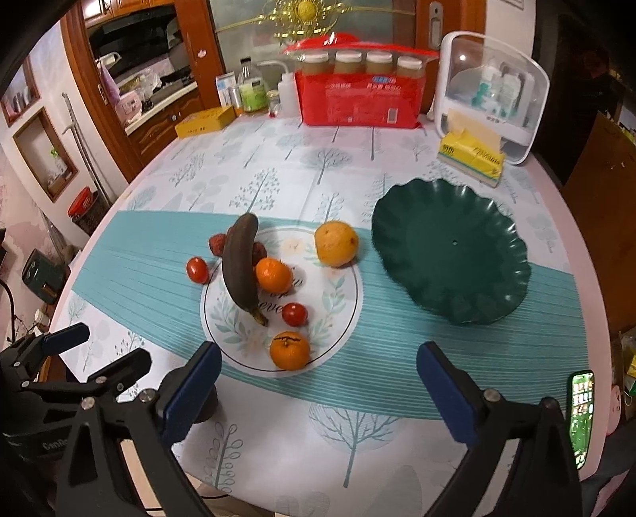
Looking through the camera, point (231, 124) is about 23.1 in away.
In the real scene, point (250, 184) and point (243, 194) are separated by 1.1 in, point to point.
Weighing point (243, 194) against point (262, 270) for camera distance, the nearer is point (262, 270).
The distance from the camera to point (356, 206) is 13.8 in.
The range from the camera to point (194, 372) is 3.3 in.
